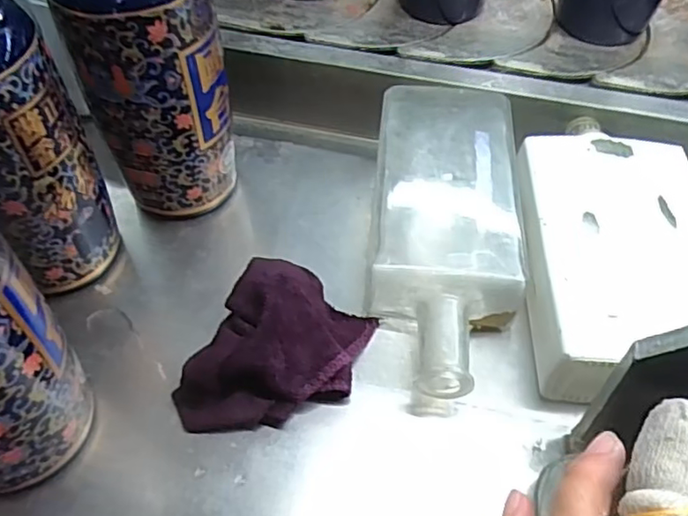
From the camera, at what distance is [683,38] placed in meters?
0.512

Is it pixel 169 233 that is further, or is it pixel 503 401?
pixel 169 233

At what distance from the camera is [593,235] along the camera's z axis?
0.351 m

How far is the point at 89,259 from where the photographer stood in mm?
368

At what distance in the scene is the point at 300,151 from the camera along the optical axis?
463 mm

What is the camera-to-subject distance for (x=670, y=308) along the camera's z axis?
0.312 m

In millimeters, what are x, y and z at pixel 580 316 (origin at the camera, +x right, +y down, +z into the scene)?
(122, 30, 314)

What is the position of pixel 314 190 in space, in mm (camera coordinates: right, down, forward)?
(-21, -49, 441)

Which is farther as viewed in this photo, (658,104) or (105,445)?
(658,104)

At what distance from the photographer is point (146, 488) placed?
309mm

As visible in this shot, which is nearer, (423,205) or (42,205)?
(42,205)

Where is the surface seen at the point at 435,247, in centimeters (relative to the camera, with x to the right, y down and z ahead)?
(5.2, -0.6, 34.4)

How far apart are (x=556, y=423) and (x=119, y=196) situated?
1.032 feet

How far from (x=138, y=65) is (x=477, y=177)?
0.683ft

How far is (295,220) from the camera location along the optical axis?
42.7 centimetres

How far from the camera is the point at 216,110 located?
0.367m

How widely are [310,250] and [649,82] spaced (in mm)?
292

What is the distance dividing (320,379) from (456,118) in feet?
0.667

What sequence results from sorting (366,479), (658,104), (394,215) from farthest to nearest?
(658,104)
(394,215)
(366,479)

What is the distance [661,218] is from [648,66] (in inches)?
7.34

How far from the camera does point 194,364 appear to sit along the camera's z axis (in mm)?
316

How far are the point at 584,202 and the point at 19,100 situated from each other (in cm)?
31.1

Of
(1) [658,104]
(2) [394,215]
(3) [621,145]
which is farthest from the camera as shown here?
(1) [658,104]
